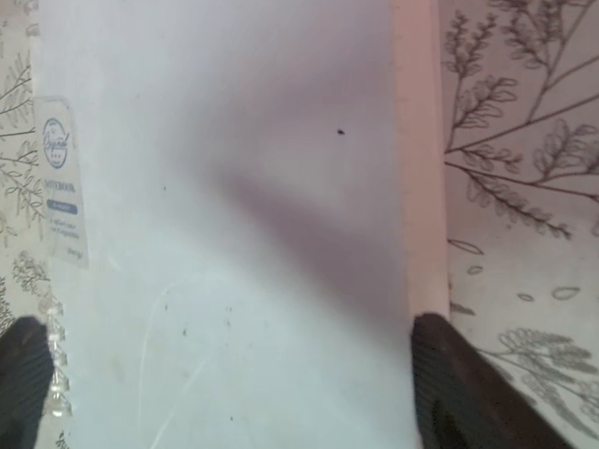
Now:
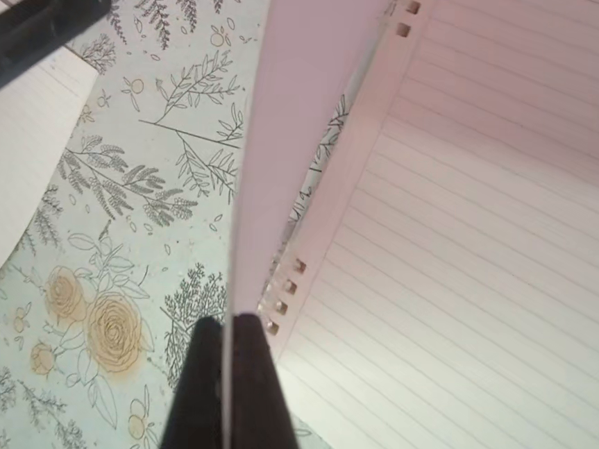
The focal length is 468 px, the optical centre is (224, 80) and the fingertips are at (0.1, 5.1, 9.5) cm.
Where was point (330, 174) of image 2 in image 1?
[28, 132]
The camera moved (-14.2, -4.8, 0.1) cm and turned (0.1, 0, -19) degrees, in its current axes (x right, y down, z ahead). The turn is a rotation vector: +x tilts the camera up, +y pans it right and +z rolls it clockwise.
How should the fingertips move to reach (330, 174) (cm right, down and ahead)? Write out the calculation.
Match in image 1: (28, 132)
Lens distortion: small
Without the rotation = (28, 132) rotated by (-0.1, 0, 19) degrees = (22, 66)
Disparity in x = 22 − 330 = -308 px
Pixels from centre = 22 − 224 = -202 px
Depth = (focal length × move right − pixels from centre × move ahead) ÷ disparity = (468 × (-14.2) − (-202) × 0.1) ÷ (-308) = (-6645.6 − (-20.2)) ÷ (-308) = -6625.4 ÷ (-308) = 21.5 cm
Right of the camera ≈ 4.9 cm
Down from the camera ≈ 4.0 cm
Offset = (right, down, depth) − fingertips = (4.9, 4.0, 21.5) − (0.1, 5.1, 9.5) = (4.8, -1.1, 12.0) cm
Between the fingers? no
